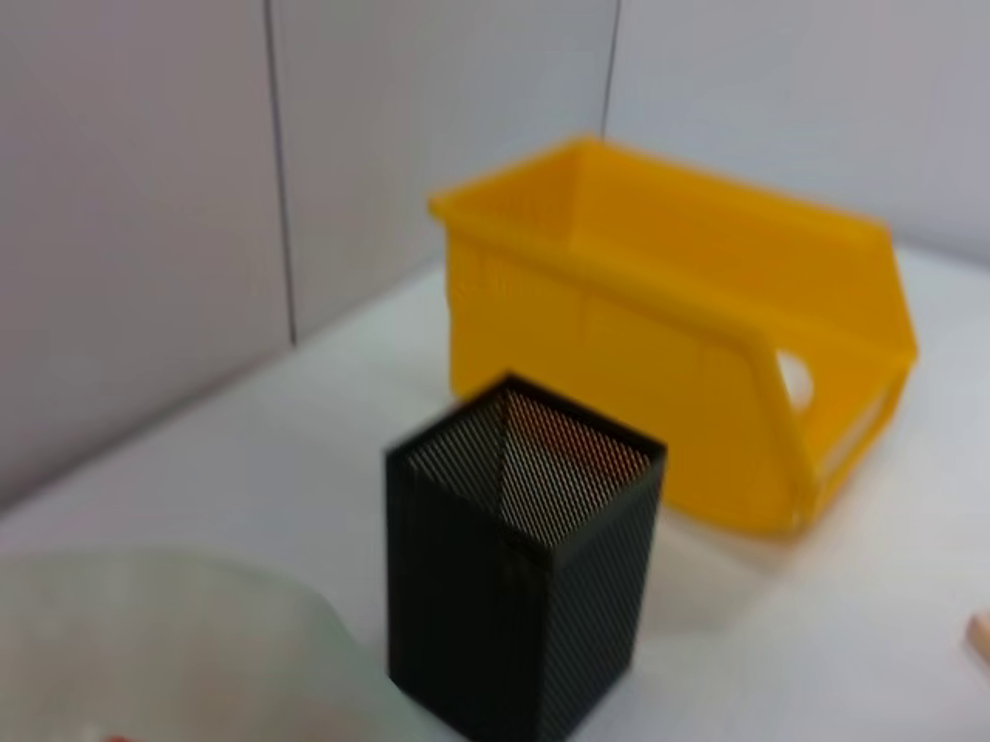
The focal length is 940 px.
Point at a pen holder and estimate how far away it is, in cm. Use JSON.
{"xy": [518, 580], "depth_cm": 29.8}
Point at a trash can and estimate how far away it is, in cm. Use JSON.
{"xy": [488, 572], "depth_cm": 30.5}
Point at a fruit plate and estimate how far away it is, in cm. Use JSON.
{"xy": [170, 633], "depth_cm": 34.1}
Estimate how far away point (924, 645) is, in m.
0.406
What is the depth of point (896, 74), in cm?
71.4
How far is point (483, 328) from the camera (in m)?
0.490
